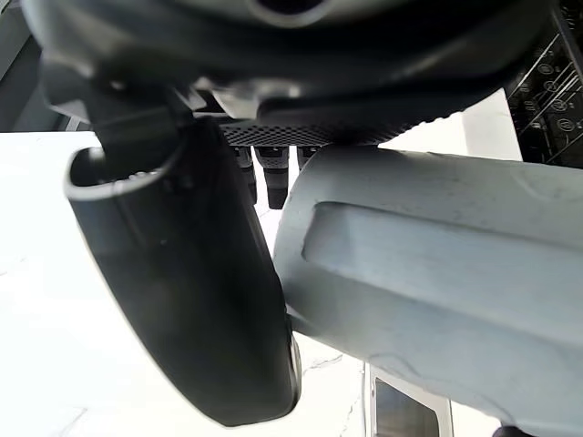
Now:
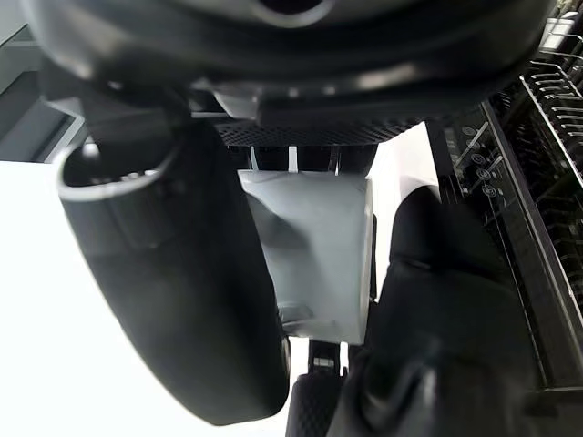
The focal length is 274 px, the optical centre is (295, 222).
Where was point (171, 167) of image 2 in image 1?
on the gripper
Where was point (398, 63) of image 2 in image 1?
on the gripper
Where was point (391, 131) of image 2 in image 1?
on the gripper
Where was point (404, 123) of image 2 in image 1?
on the gripper
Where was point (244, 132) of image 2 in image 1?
on the gripper
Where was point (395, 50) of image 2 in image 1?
on the gripper
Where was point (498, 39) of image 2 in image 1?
on the gripper
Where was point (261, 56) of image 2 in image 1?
on the gripper
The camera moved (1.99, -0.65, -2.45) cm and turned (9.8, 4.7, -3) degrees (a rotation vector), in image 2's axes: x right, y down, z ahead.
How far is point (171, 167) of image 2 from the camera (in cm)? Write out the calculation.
Same point in image 1: it moves with the camera, so can't triangulate
Depth ~ 4.6 cm
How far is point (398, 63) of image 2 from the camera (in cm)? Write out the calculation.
Same point in image 1: it moves with the camera, so can't triangulate
Depth ~ 4.6 cm
